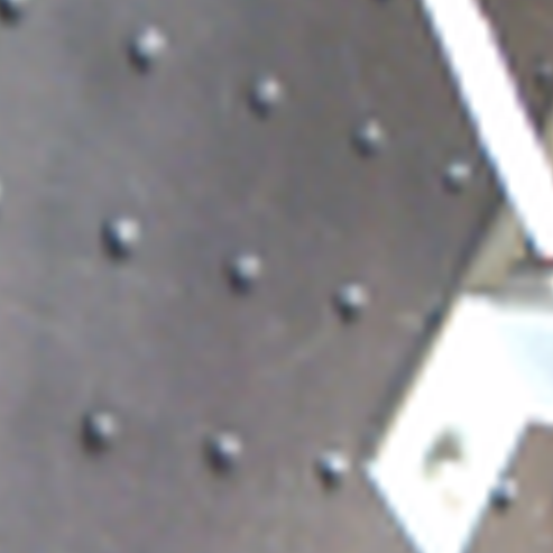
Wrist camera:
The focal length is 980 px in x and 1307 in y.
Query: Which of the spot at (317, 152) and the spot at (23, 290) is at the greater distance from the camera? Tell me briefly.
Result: The spot at (317, 152) is more distant.
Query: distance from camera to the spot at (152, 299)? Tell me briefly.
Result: 16.4 cm from the camera.
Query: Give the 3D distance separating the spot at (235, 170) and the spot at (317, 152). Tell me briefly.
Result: I'd say 1.8 cm.
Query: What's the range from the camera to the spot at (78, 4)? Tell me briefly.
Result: Estimated at 15.7 cm.
